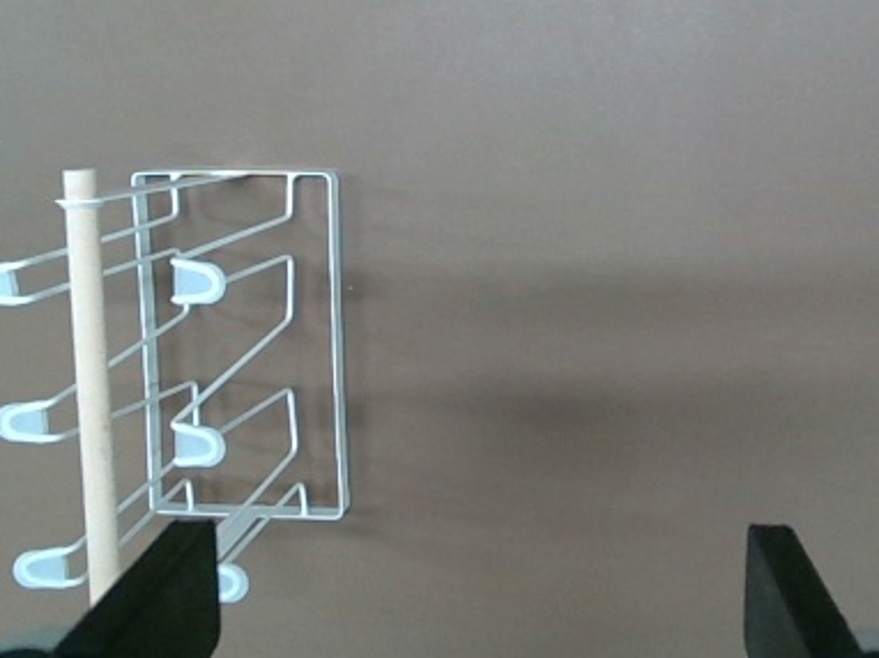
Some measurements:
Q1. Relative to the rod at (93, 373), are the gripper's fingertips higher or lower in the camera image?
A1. lower

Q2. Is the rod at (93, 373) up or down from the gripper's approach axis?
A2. down

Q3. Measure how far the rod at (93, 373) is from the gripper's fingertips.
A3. 30.1 centimetres

